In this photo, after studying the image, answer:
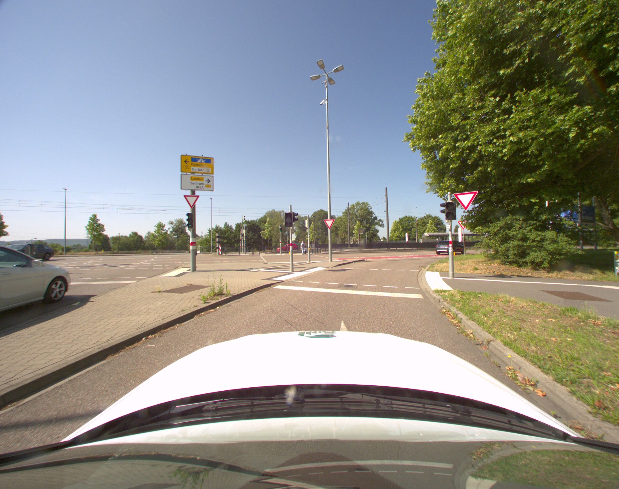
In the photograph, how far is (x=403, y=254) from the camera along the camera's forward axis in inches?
945

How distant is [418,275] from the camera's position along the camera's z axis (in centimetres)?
1055

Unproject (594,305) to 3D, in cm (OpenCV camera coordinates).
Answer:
(624, 137, 515)

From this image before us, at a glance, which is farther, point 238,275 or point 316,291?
point 238,275

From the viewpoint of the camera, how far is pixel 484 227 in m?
12.8

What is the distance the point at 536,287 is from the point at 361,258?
12618 millimetres

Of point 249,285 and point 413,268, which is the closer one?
point 249,285

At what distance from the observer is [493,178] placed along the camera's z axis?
11.1 metres

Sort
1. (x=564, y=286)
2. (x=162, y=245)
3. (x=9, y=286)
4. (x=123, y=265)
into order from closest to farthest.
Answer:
(x=9, y=286), (x=564, y=286), (x=123, y=265), (x=162, y=245)

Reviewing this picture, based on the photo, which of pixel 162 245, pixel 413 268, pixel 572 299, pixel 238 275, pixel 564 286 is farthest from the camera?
pixel 162 245

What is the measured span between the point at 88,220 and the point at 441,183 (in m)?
60.7

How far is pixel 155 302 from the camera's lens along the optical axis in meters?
5.49

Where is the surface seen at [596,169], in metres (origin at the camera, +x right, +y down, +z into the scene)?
(15.98, -4.09, 13.10)

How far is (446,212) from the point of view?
950 centimetres

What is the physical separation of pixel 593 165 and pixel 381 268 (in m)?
13.2

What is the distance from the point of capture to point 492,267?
11.6m

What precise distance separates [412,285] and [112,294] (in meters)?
9.19

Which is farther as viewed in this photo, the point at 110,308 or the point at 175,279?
the point at 175,279

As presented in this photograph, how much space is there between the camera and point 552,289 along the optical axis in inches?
275

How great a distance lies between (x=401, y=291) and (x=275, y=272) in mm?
6653

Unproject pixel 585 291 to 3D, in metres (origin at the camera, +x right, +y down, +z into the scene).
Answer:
(7.75, 1.37, 6.62)

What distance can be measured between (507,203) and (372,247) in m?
19.1

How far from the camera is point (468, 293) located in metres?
6.44
